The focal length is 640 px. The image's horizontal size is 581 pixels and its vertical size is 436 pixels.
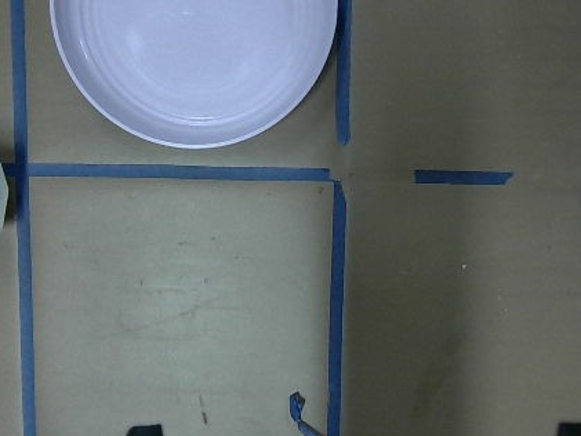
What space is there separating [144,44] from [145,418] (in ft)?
0.949

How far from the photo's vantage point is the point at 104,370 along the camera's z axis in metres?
0.510

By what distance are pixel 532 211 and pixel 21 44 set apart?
400 mm

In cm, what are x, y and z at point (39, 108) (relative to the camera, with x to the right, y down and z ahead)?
(-18.6, -8.2, 48.0)

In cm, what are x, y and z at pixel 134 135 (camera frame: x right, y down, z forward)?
(-11.6, -6.2, 48.0)

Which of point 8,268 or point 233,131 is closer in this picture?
point 233,131

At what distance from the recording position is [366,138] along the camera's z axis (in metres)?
0.473

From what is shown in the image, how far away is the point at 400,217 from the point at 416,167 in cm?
3.9

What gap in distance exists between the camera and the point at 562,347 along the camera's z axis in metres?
0.493

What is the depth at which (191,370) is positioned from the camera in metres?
0.507

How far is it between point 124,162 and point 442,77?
245 millimetres

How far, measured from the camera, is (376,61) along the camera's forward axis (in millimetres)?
463

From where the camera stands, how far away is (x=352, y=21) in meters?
0.459

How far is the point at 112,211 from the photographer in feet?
1.607

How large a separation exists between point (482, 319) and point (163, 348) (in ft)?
0.816

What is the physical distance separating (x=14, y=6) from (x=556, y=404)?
0.511 metres

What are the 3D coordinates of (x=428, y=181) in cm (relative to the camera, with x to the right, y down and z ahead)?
(10.4, -2.8, 47.6)

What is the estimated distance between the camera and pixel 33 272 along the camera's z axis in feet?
1.640

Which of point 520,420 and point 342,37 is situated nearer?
point 342,37

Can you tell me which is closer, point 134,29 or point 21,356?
point 134,29

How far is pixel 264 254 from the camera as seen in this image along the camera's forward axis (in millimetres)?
490
